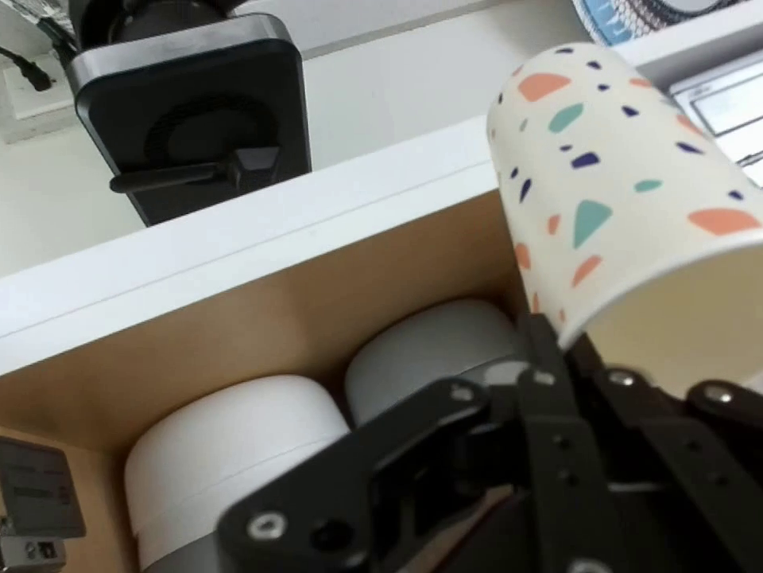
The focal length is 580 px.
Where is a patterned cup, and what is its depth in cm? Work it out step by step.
Location: (626, 170)
Endpoints: (557, 334), (716, 146)
Apparent size = √((716 − 557)² + (334 − 146)²) = 246 px
Physical size ≈ 7.1 cm
Depth = focal length × physical size ÷ apparent size = 580 × 7.1 ÷ 246 = 16.7 cm
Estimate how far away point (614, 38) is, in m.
0.809
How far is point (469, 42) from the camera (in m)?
0.839
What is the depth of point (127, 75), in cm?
41.9
